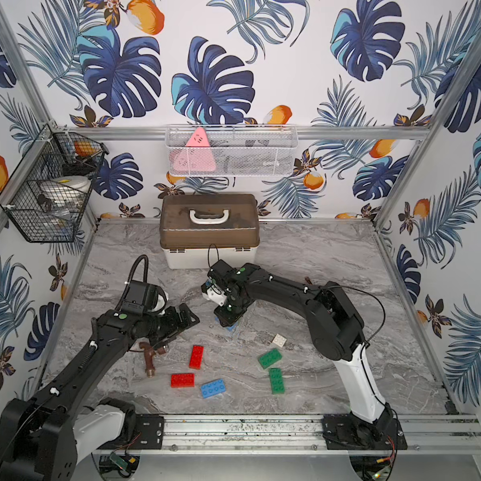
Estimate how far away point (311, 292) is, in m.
0.59
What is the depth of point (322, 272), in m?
1.08
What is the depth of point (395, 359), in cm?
88.1
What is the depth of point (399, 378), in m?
0.85
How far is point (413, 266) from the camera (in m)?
1.05
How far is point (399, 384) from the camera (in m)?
0.84
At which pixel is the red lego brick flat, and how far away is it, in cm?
(177, 379), 83.2 cm
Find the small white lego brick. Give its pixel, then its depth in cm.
(279, 340), 90.4 cm
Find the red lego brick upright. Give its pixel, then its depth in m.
(195, 359), 0.867 m
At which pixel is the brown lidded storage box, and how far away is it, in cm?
(189, 237), 97.2 cm
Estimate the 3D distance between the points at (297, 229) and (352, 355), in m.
0.71
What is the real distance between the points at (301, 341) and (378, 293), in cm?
33.9
